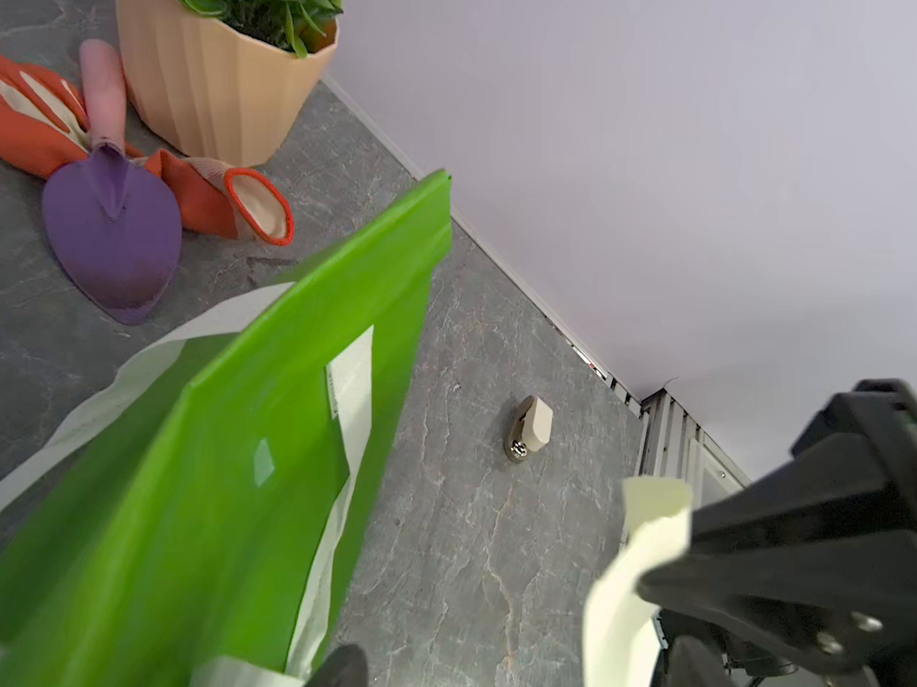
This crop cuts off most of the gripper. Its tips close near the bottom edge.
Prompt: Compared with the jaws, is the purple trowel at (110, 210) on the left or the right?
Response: left

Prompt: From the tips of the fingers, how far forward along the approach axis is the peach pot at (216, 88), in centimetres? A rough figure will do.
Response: roughly 32cm

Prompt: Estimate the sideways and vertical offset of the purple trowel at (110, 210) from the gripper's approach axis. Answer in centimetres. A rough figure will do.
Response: 25cm to the left, 5cm up

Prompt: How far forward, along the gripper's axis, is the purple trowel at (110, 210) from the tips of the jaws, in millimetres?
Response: roughly 261mm

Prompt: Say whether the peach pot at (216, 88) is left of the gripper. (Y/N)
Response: Y

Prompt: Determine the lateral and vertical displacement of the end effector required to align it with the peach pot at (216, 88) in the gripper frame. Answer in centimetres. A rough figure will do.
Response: 20cm to the left, 12cm up

